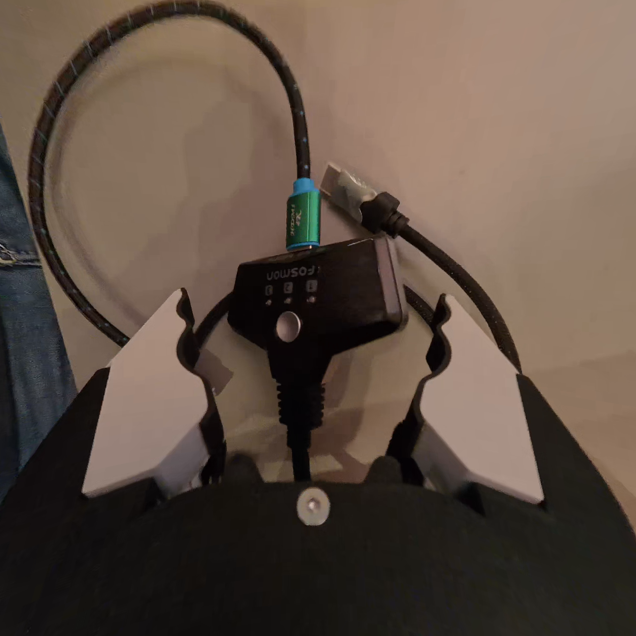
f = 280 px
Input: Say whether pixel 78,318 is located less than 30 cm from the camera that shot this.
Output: Yes
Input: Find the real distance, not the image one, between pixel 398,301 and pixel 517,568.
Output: 7.6 cm
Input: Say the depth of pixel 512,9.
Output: 16.4 cm
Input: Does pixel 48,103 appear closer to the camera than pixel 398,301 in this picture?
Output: No
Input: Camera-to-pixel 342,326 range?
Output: 11.2 cm
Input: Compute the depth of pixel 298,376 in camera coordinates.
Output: 12.4 cm
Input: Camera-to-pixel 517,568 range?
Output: 4.4 cm
